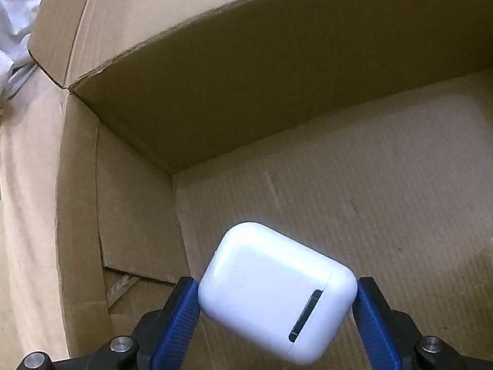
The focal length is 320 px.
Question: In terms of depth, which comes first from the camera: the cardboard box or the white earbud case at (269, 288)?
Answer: The white earbud case.

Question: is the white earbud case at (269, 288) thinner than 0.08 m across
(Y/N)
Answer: Y.

